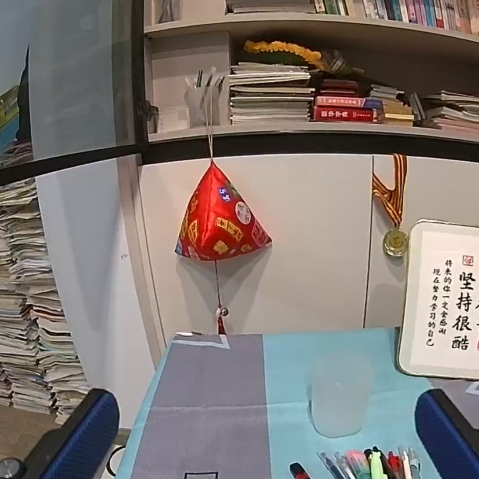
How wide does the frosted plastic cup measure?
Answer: Close to 7.3 cm.
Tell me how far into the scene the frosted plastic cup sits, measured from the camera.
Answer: 40.2 cm, roughly.
